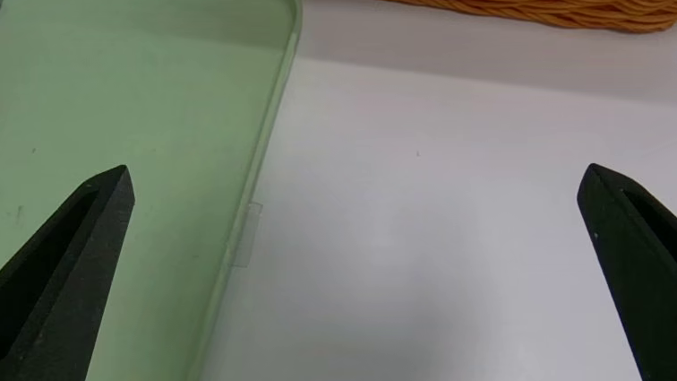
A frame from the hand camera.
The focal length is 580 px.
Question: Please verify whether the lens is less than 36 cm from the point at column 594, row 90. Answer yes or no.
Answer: Yes.

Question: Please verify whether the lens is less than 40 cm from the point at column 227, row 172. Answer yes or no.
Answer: Yes.

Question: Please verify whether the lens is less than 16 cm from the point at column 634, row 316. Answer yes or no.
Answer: Yes.

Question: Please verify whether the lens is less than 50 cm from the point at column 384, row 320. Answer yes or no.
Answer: Yes.

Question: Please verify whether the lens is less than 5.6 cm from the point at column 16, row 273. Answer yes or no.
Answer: No.

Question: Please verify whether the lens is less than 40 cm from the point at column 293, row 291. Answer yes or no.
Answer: Yes.

